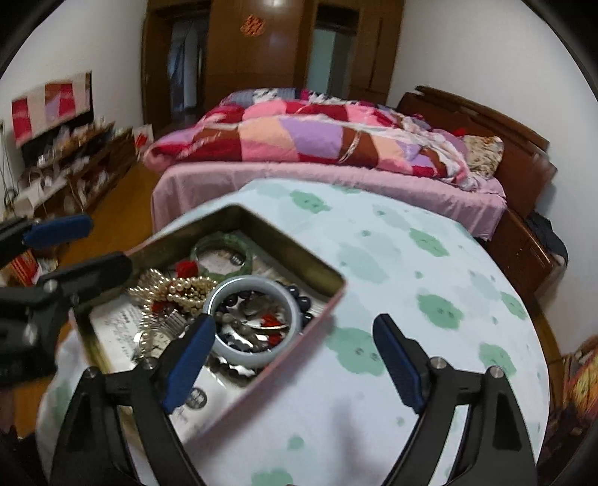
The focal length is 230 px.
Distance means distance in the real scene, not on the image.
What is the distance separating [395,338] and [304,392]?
0.334ft

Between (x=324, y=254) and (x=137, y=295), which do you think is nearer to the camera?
(x=137, y=295)

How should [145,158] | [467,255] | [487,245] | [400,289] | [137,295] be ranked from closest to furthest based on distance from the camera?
[137,295], [400,289], [467,255], [145,158], [487,245]

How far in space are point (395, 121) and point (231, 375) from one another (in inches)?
60.91

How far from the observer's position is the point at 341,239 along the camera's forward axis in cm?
28.4

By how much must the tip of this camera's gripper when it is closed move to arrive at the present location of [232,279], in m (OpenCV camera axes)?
(-0.048, -0.017, 0.048)

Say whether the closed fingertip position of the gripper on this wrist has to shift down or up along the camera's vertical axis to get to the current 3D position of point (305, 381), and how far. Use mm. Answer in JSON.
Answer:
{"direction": "down", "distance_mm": 63}

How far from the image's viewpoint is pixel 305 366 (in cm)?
17.0

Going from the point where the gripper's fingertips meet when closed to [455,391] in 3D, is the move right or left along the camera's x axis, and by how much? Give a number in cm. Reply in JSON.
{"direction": "right", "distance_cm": 5.4}

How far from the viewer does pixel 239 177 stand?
745 millimetres

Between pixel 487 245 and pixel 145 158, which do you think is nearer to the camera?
pixel 145 158

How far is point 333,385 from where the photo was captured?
0.159m

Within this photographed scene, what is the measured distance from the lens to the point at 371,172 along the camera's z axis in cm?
84.5

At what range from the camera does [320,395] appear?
0.152 meters

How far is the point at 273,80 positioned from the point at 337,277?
3218 mm

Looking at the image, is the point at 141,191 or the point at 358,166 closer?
the point at 358,166

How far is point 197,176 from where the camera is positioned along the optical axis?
0.715 m

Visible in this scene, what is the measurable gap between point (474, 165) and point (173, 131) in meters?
3.679

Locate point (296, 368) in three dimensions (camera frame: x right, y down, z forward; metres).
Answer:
(0.004, 0.091, 0.167)

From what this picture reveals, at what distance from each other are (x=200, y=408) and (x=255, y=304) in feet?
0.329

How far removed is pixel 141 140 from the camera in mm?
2055

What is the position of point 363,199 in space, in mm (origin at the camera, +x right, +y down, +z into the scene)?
(118, -92, 356)

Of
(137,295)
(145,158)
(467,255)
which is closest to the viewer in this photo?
(137,295)

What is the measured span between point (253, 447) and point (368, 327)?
146 millimetres

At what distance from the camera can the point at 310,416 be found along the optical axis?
0.139 meters

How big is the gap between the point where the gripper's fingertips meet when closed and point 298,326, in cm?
3.5

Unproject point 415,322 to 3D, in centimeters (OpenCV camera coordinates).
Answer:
(12.8, 6.9, 20.6)
